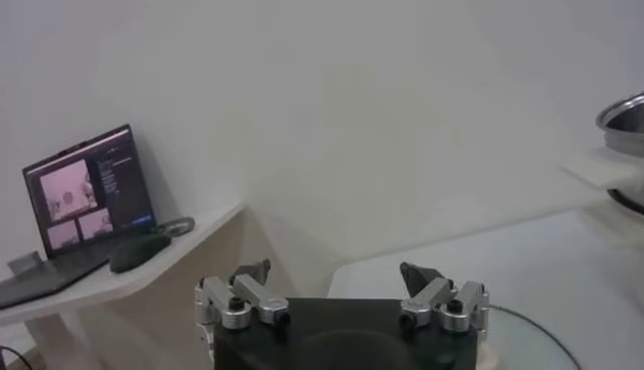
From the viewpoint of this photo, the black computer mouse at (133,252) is 52 centimetres away.
